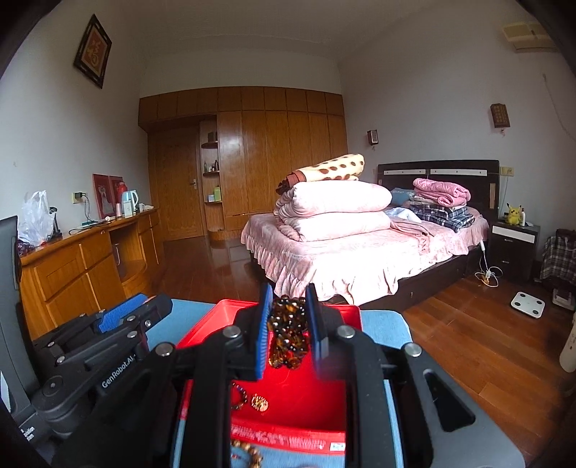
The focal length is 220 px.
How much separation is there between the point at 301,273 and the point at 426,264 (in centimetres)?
79.4

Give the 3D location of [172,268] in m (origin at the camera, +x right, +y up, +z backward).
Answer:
(-1.345, -0.379, -2.289)

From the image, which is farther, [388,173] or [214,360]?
[388,173]

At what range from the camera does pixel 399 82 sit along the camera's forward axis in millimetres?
2252

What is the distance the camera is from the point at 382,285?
101.1 cm

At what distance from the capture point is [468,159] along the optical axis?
1.671 metres

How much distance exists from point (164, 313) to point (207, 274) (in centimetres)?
211.0

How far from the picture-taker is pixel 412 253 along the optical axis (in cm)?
110.9

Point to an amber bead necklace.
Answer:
(288,333)

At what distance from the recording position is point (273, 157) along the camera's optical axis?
11.174ft

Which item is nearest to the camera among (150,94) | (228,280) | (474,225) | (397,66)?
(474,225)

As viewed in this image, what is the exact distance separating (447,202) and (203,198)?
338.0 centimetres

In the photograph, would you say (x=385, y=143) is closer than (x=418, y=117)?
No

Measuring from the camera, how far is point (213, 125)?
317.9 cm

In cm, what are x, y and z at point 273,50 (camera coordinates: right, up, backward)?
(-28.2, 333.8, -294.1)

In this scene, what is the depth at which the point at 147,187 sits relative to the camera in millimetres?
3193

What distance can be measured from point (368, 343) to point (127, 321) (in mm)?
135

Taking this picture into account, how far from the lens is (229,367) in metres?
0.063
